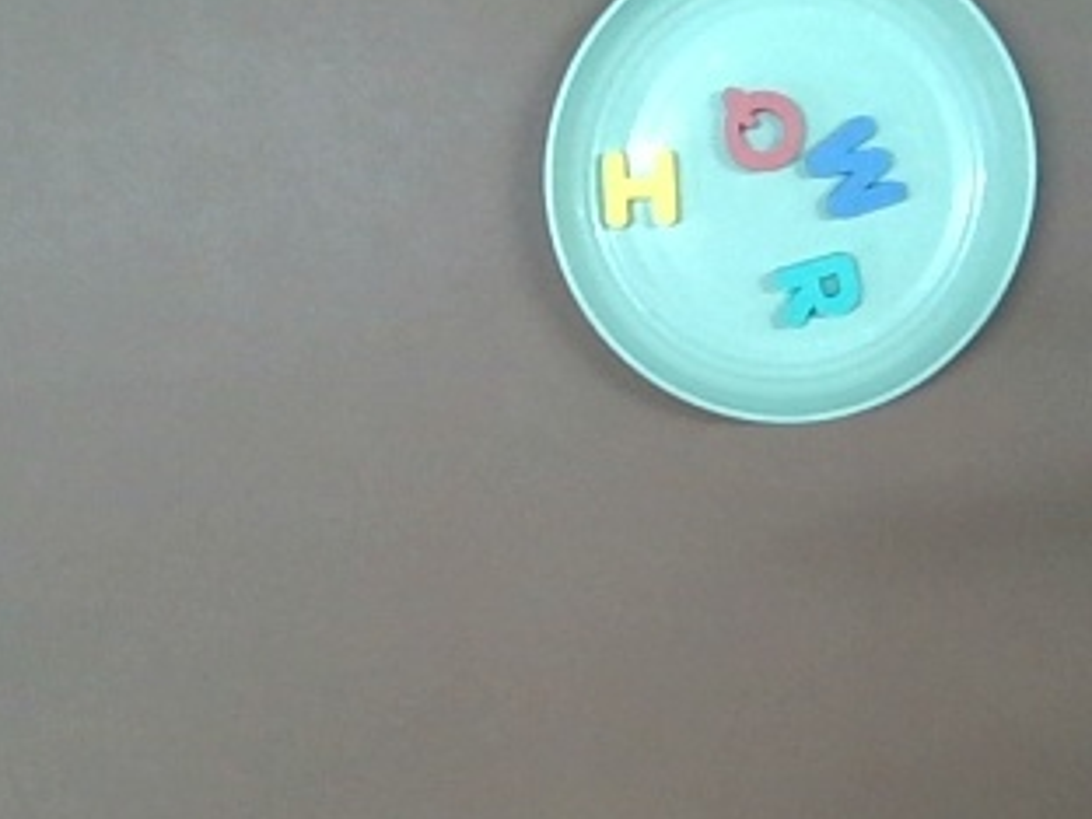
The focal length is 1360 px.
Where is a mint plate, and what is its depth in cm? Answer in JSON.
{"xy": [687, 344], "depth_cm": 58.2}
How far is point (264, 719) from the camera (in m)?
0.63
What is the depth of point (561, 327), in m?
0.59
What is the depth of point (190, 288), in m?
0.59
